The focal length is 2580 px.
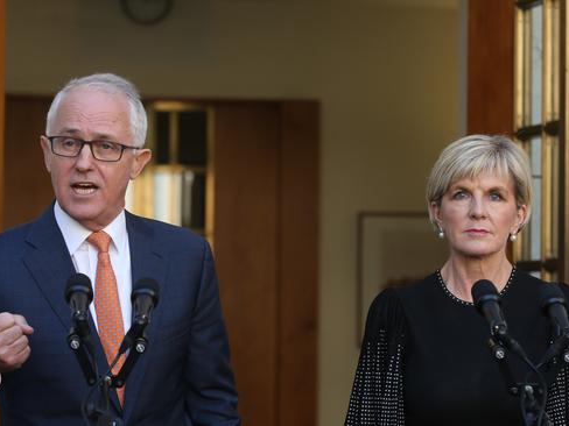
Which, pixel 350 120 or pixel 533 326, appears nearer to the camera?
pixel 533 326

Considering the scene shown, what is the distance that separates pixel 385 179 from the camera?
561 inches

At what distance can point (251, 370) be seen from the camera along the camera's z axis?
44.7ft

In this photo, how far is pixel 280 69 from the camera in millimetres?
13961

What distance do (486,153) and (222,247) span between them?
7.76 meters

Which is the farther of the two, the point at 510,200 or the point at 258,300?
the point at 258,300

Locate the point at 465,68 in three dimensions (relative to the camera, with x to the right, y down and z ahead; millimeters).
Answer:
(715, -573, 10157)

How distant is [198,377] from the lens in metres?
5.75

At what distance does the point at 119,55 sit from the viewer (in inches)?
536

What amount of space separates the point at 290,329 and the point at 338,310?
1.13ft

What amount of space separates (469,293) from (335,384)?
25.4 feet

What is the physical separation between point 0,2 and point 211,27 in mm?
5852

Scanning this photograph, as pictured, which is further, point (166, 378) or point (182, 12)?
point (182, 12)

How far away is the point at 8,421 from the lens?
5.55 m

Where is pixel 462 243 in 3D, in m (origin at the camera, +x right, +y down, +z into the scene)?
(0.41, 0.07, 5.96)

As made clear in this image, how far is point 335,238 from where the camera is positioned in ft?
46.1

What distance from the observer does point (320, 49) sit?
14.1 metres

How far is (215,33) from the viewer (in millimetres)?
13843

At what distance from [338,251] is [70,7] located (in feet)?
6.50

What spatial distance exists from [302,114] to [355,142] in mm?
440

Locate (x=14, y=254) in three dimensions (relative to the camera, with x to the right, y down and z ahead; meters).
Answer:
(-0.59, 0.09, 5.62)
